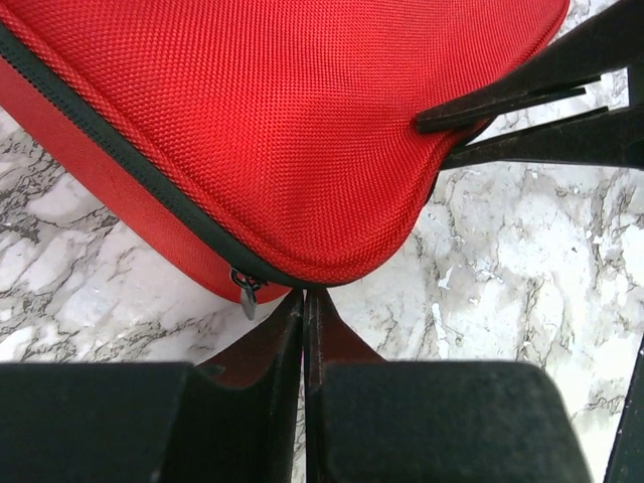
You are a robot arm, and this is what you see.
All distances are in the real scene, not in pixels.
What is the distance between point [188, 161] and point [205, 223], measured point to point?
20 millimeters.
What is the distance between point [288, 27] and point [9, 330], measured point to point?
172 millimeters.
What is the distance between point [616, 77] and point [547, 346], measured point to point?
294 millimeters.
At what distance from the camera does point [9, 330] appear?
168 millimeters.
From where this photo was taken, how far away is point [188, 161]?
117 millimeters.
